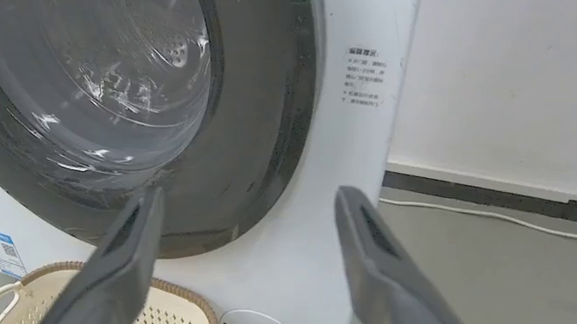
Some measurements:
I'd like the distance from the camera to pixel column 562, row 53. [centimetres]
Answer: 79.5
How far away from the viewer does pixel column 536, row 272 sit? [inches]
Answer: 32.8
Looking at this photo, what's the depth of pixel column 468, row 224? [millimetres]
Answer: 944
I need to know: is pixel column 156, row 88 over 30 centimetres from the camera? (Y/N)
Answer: Y
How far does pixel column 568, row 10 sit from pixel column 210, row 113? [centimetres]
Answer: 68.8
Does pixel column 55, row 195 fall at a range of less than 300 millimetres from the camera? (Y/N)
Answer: N
